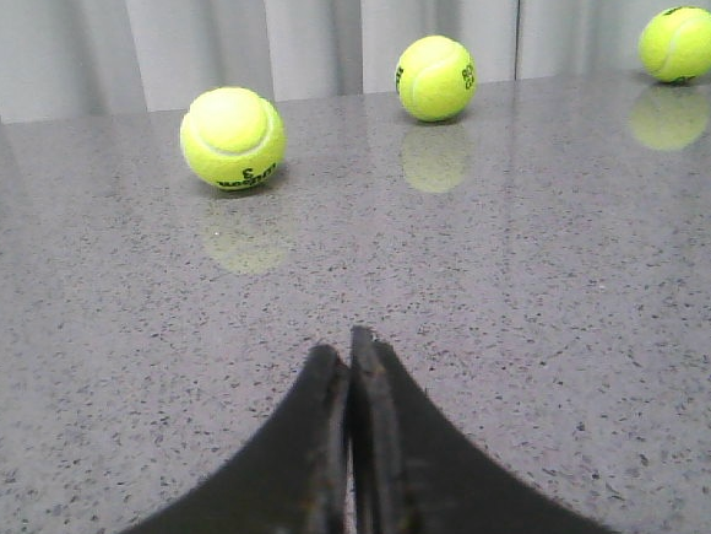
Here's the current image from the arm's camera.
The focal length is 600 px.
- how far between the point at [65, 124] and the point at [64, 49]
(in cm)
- About 7.6 cm.
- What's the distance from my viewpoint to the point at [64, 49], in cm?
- Looks like 61.7 cm.
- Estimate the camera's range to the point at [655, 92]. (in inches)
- That's 20.9 in.
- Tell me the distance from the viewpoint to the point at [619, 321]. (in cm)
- Estimated at 25.1 cm.
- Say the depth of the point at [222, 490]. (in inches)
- I'd say 2.6 in.
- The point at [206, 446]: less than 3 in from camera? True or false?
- false
